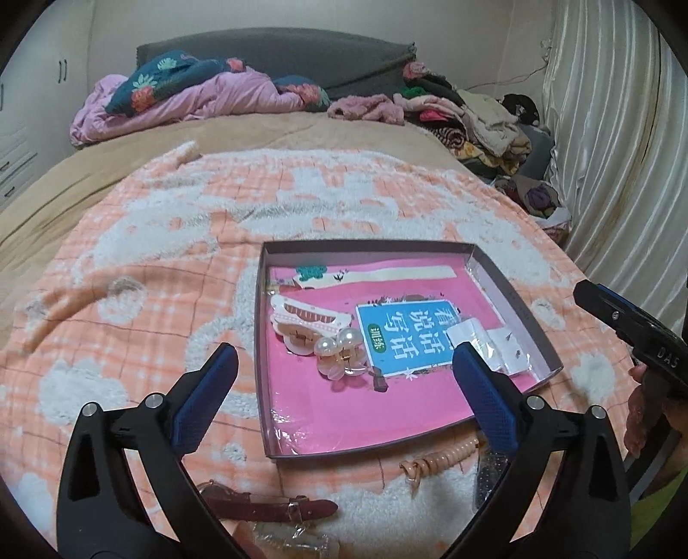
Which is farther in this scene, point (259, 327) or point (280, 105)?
point (280, 105)

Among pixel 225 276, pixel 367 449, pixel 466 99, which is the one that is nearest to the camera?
pixel 367 449

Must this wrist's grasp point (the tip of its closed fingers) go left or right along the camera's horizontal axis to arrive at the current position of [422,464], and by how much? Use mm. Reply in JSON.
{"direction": "right", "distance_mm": 63}

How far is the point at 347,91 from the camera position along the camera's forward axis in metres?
1.564

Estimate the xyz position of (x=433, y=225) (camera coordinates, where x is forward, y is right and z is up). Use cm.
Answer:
(45.8, 16.3, 8.7)

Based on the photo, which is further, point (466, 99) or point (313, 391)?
point (466, 99)

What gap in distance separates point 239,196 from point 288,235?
0.481 feet

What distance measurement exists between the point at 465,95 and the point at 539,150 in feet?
2.175

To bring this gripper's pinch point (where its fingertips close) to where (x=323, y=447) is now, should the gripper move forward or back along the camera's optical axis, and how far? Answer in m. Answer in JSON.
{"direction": "forward", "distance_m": 0.041}

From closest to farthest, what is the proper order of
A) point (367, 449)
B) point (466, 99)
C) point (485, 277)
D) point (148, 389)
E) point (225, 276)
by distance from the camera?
point (367, 449) → point (148, 389) → point (225, 276) → point (485, 277) → point (466, 99)

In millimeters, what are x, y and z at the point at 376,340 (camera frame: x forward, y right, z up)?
(253, 32, -66)

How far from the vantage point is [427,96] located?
1.304 metres

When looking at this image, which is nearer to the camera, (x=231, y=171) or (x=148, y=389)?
(x=148, y=389)

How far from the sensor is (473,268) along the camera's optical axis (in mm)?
363

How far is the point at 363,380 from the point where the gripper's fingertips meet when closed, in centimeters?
10.9

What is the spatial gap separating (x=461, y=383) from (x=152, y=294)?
0.988 ft

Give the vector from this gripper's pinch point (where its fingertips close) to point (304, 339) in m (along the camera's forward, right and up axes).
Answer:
(0.095, -0.034, -0.023)

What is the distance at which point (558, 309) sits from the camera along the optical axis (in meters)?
0.332

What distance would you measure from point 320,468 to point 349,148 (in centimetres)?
81.3

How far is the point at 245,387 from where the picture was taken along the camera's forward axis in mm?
201

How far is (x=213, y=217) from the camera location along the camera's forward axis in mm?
364

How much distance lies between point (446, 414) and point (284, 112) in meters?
1.414

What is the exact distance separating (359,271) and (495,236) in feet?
1.114

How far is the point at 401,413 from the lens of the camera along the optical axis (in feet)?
0.657

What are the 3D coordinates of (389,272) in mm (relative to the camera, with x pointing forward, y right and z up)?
(333, 59, 2)

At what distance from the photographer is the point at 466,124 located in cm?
135.1

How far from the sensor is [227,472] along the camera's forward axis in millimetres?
141
